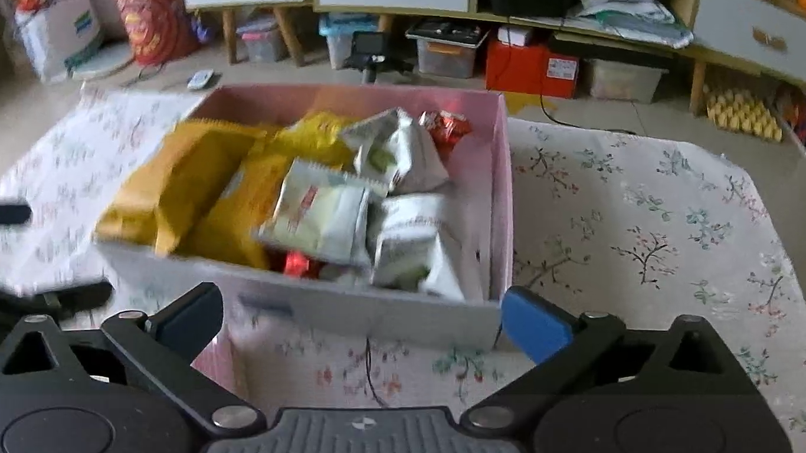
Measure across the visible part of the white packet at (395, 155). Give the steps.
True span ≈ 5.2 cm
Edges: (358, 172), (432, 139)
Span in the image = √((432 - 358)² + (172 - 139)²) = 81 px
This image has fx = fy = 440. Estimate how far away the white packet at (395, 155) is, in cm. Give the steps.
Depth = focal length · true span / span in the image = 440 · 5.2 / 81 = 28.2 cm
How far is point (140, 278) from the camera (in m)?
0.252
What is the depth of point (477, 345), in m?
0.212
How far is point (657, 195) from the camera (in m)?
0.299
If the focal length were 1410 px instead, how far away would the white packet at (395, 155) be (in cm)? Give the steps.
Depth = focal length · true span / span in the image = 1410 · 5.2 / 81 = 90.5 cm
